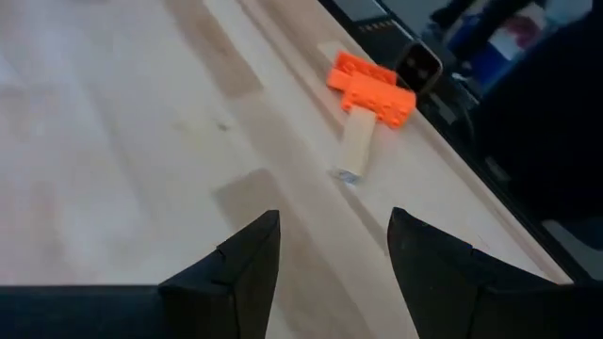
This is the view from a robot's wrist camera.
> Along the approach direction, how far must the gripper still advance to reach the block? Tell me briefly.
The block is 19.9 centimeters ahead.
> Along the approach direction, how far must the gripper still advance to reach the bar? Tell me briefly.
The bar is 16.4 centimeters ahead.
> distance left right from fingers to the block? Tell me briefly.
5.2 centimeters to the right.
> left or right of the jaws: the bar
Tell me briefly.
Easy: right.
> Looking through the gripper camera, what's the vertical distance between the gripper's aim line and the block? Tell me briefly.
Should be 3.3 centimeters up.
